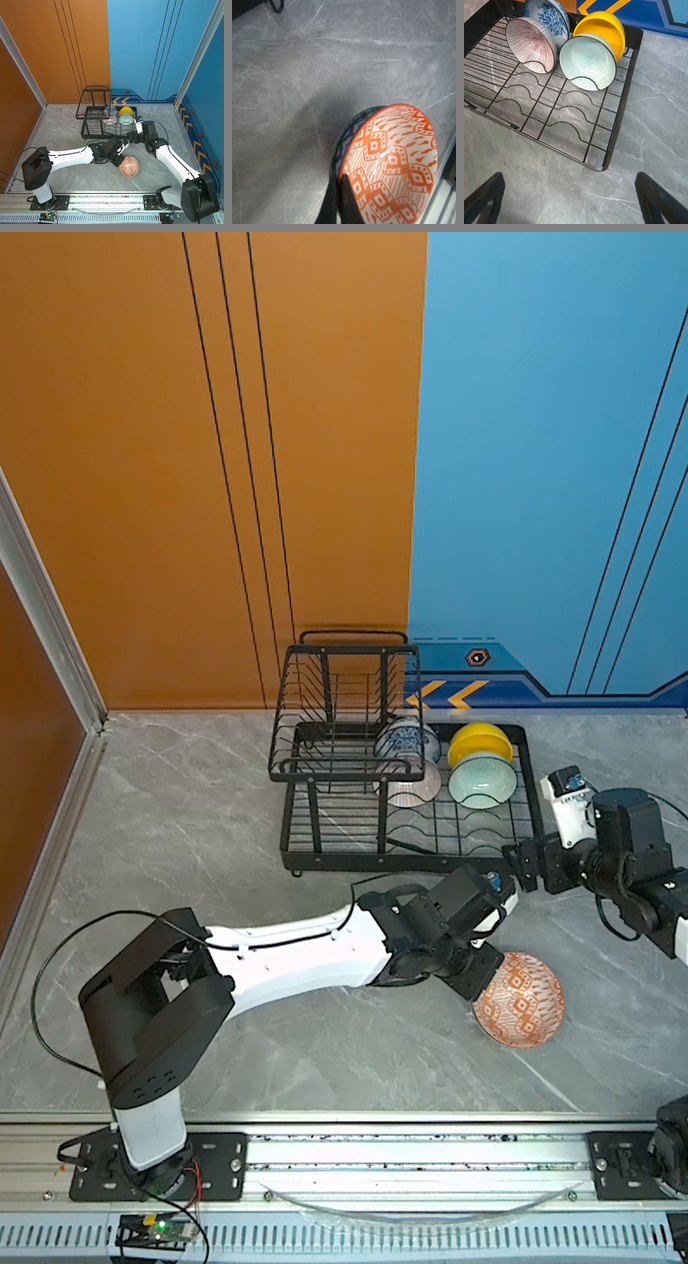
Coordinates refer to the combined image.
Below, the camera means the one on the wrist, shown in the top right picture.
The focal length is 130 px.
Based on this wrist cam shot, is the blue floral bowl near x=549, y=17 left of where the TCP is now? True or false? true
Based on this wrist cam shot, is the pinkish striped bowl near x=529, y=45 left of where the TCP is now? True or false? true
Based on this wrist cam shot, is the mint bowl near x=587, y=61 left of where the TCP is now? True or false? false
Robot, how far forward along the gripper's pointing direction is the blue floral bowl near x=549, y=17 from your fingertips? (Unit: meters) I'd say 0.320 meters.
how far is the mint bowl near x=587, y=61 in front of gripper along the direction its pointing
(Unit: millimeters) 229 millimeters.
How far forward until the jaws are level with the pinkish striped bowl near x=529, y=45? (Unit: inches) Something like 10.9 inches.
